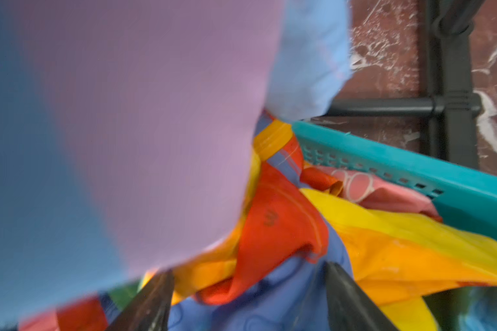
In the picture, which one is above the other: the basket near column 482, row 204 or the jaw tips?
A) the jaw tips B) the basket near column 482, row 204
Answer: B
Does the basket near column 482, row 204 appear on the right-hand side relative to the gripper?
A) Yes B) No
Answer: A
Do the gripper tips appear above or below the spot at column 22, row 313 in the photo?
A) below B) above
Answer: B
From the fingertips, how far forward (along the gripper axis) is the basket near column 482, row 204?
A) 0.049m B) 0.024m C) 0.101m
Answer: A
